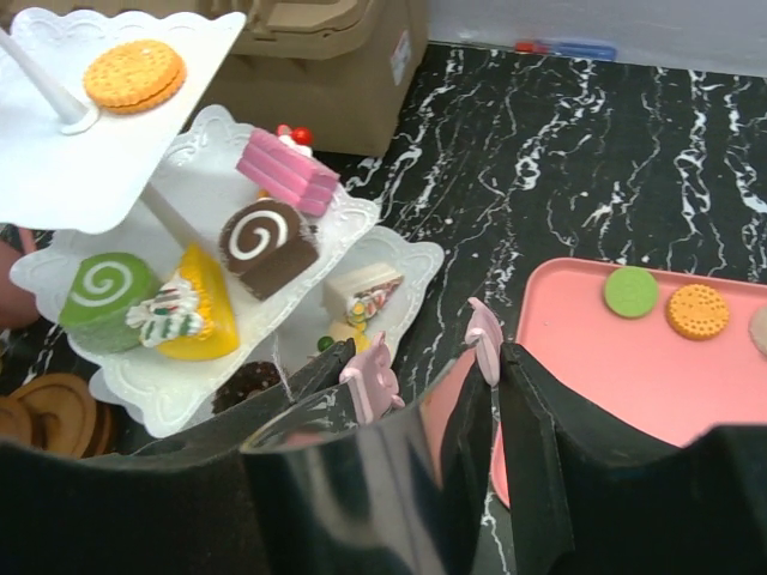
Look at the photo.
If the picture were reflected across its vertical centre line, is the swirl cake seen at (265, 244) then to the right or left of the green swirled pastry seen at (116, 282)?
left
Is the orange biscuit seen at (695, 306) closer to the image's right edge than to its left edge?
yes
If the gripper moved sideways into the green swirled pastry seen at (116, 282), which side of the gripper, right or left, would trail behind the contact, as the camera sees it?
right
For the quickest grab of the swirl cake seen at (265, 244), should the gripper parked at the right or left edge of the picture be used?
left
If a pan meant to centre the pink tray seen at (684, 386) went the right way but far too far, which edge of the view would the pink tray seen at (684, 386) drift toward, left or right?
left
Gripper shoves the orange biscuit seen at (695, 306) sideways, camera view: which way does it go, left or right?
right
